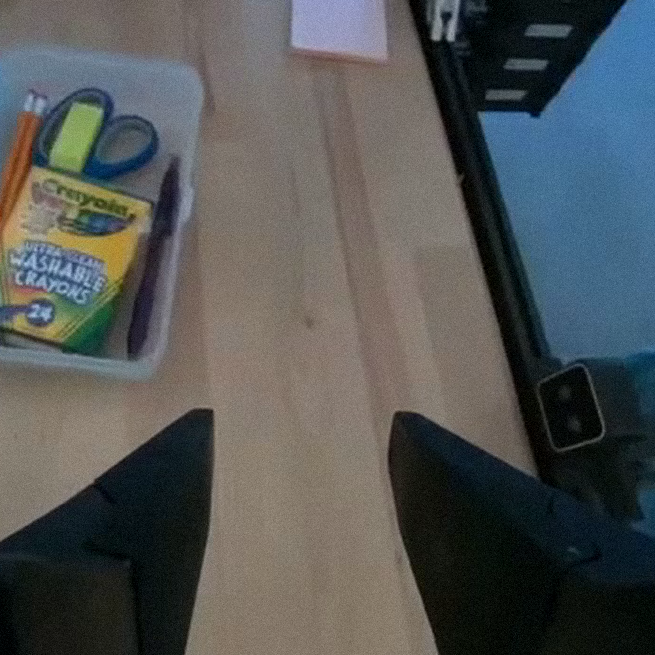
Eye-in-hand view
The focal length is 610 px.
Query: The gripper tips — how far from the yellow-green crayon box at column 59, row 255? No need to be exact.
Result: about 26 cm
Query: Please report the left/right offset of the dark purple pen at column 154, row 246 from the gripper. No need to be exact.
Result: left 7 cm
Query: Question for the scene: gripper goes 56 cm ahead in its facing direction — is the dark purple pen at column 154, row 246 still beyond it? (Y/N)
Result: N
